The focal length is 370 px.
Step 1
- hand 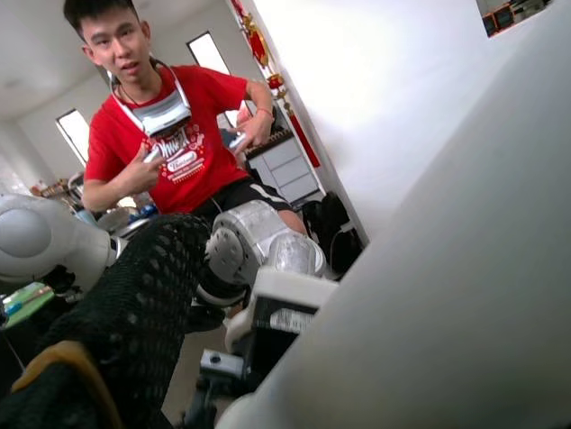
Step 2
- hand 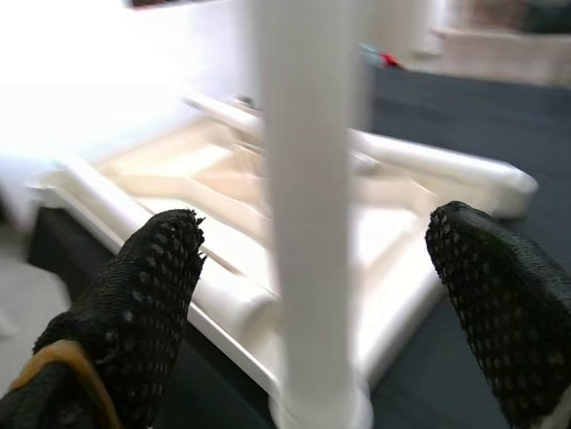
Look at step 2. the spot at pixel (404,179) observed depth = 0.421 meters
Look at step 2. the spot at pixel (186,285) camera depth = 0.085 meters
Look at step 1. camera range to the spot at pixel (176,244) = 0.078 meters
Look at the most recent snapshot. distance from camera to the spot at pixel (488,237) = 0.075 meters
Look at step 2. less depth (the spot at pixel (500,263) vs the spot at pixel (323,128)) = the spot at pixel (500,263)
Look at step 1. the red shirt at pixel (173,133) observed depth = 1.180 meters
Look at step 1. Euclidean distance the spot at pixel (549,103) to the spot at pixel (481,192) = 0.020 meters
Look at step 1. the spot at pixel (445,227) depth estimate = 0.073 meters
